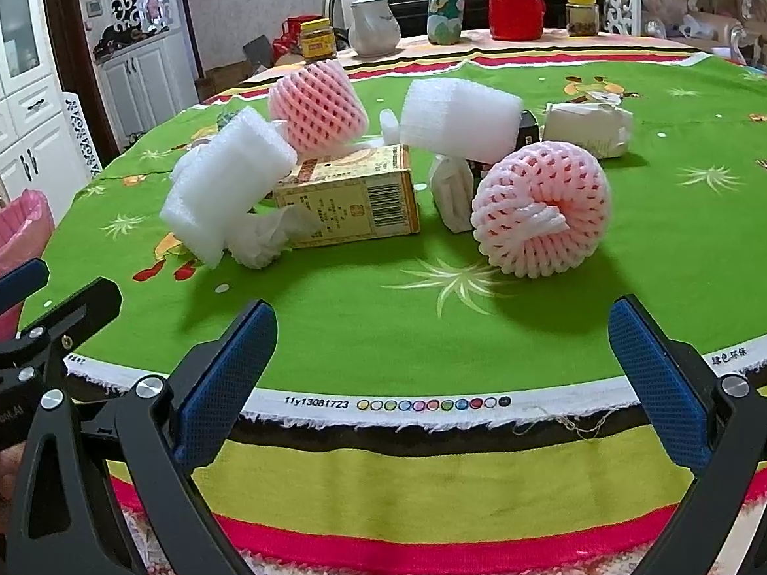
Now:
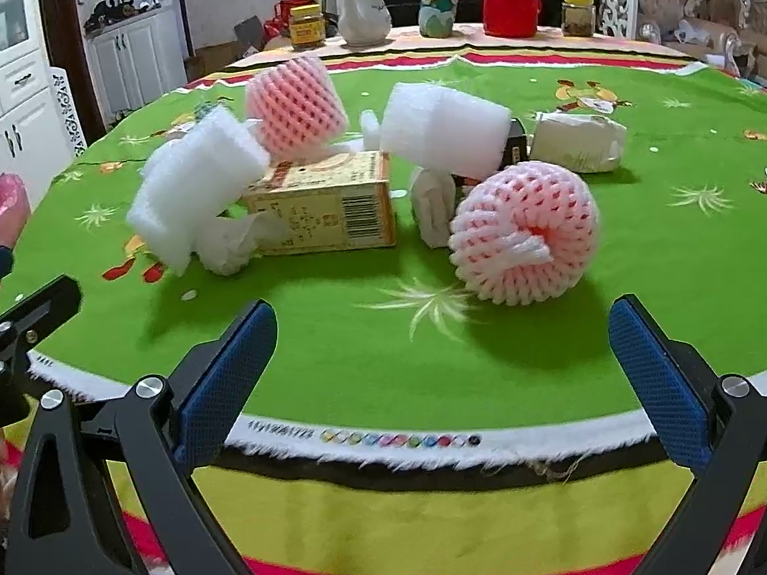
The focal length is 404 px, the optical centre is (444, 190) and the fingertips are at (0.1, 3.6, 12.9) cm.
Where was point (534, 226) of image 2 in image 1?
[550, 199]
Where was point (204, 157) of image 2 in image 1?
[235, 155]
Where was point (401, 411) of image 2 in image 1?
[433, 379]
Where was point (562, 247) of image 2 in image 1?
[577, 217]
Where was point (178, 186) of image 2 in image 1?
[210, 185]
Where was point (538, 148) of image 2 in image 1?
[549, 137]
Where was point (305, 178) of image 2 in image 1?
[331, 171]
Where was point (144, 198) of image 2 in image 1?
[176, 198]
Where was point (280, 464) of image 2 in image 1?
[318, 435]
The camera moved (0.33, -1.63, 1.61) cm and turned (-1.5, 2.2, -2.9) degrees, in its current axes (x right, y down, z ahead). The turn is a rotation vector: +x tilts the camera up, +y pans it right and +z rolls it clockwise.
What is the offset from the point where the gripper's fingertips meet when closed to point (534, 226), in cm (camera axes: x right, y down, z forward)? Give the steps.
Match in image 1: (550, 199)
Lens distortion: small
Without the rotation = (550, 199) rotated by (1.5, -2.2, 2.9) degrees = (533, 193)
Disparity in y = 193 - 226 = -33 px
Pixels from centre = 193 - 190 = 3 px
Depth = (focal length * move down - pixels from centre * move ahead) / disparity = (404 * (-1.63) - 3 * 1.61) / (-33) = (-658.52 - 4.83) / (-33) = -663.35 / (-33) = 20.1 cm
Right of the camera = (x - centre x) * depth / focal length = (534 - 444) * 20.1 / 404 = 4.5 cm
Down from the camera = (y - centre y) * depth / focal length = (226 - 190) * 20.1 / 404 = 1.8 cm
Offset = (right, down, depth) - fingertips = (4.5, 1.8, 20.1) - (0.1, 3.6, 12.9) = (4.4, -1.8, 7.2) cm
Between the fingers? no
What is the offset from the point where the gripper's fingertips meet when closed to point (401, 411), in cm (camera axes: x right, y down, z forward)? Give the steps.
Match in image 1: (433, 379)
Lens distortion: too large to triangulate
Depth: about 16.6 cm
Right of the camera: about -2.0 cm
Down from the camera: about 10.3 cm
Offset = (right, down, depth) - fingertips = (-2.0, 10.3, 16.6) - (0.1, 3.6, 12.9) = (-2.1, 6.7, 3.7) cm
Between the fingers? no
